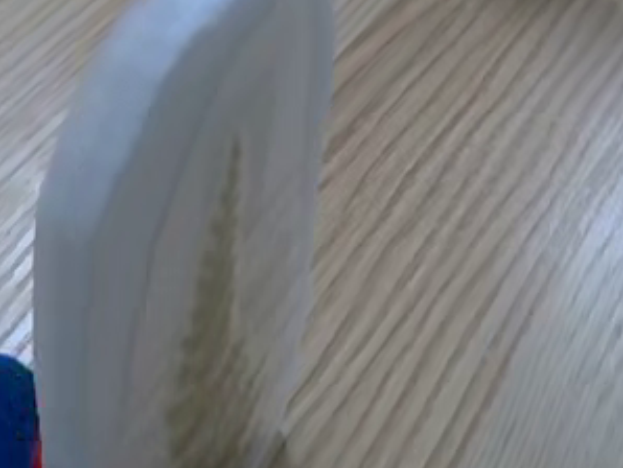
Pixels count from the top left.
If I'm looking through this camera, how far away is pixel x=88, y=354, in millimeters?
Around 77 mm.
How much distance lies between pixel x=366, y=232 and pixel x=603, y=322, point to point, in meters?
Roughly 0.061 m in a straight line.
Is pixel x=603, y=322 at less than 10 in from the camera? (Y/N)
Y
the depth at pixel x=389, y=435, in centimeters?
Maybe 17.2 cm.
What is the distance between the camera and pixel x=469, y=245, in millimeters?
208 mm or so.
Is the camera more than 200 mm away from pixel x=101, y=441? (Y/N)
N
